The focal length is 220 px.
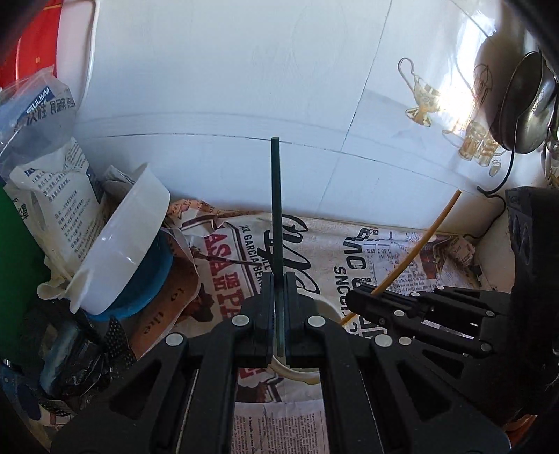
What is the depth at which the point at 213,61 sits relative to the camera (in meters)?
0.173

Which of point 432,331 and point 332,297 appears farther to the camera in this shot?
point 332,297

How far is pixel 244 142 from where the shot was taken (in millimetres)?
254

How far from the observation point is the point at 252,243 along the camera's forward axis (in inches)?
13.89

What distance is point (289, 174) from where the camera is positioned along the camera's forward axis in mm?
295

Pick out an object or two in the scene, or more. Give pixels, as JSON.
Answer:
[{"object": "green stick", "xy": [275, 209]}]

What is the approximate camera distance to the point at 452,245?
42.3 cm

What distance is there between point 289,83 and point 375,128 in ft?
0.417

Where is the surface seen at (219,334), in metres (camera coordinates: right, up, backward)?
(-0.022, -0.040, -0.069)

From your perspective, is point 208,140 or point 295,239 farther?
point 295,239

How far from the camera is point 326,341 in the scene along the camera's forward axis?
0.219ft

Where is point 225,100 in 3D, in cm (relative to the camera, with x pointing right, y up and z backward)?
(-6.3, 14.2, -21.0)

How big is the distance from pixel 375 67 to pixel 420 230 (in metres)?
0.357

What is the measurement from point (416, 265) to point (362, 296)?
0.349m

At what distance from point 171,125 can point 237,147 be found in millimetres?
93

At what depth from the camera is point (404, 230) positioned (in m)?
0.376

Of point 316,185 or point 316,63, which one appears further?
point 316,185

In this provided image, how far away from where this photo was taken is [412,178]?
1.005 ft
